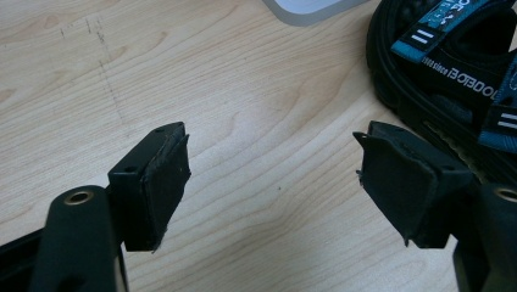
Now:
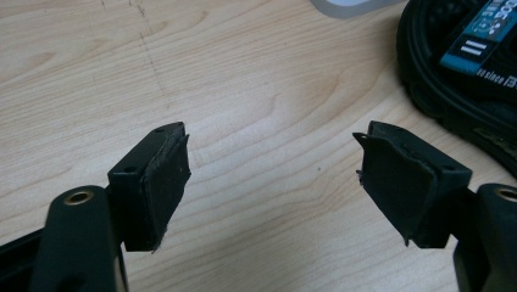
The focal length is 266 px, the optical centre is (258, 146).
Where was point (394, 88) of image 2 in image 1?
[358, 94]
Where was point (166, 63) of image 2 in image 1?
[125, 90]
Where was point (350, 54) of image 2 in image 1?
[312, 63]
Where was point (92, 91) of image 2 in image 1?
[52, 126]
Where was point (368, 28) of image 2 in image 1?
[331, 34]
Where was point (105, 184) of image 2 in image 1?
hidden
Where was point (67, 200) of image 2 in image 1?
on the gripper
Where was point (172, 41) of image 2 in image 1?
[131, 67]
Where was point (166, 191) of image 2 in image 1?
on the gripper
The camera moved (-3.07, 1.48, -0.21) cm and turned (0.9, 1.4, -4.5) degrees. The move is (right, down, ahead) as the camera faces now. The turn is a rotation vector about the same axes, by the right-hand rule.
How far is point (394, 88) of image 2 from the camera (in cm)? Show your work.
In image 1: (358, 94)
Lens distortion: small
Without the rotation = (358, 94) rotated by (-0.9, -1.4, 4.5) degrees = (354, 106)
Disparity in x = 354 - 394 = -40 px
Pixels from centre = 354 - 258 = 96 px
Depth = (focal length * move right - pixels from centre * move ahead) / disparity = (266 * (-3.07) - 96 * (-0.21)) / (-40) = (-816.62 - (-20.16)) / (-40) = -796.46 / (-40) = 19.9 cm
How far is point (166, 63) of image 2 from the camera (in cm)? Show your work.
In image 1: (125, 90)
Lens distortion: small
Without the rotation = (125, 90) rotated by (-0.9, -1.4, 4.5) degrees = (122, 83)
Disparity in x = 122 - 166 = -44 px
Pixels from centre = 122 - 258 = -136 px
Depth = (focal length * move right - pixels from centre * move ahead) / disparity = (266 * (-3.07) - (-136) * (-0.21)) / (-44) = (-816.62 - 28.56) / (-44) = -845.18 / (-44) = 19.2 cm
